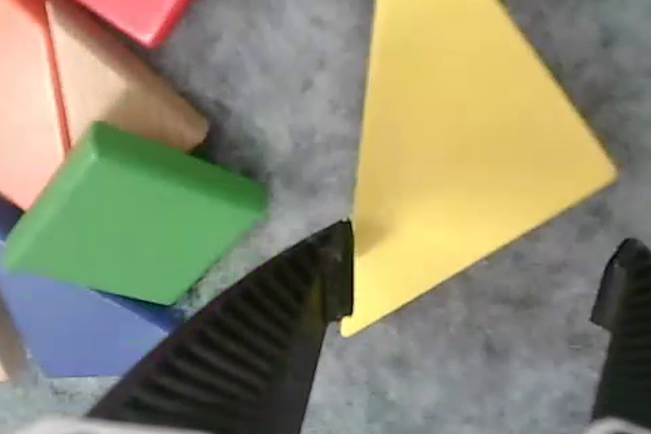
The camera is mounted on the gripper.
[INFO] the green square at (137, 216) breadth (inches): 1.4
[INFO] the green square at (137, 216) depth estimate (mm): 120
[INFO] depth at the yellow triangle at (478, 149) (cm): 12.1
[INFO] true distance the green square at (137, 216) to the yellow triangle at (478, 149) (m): 0.067
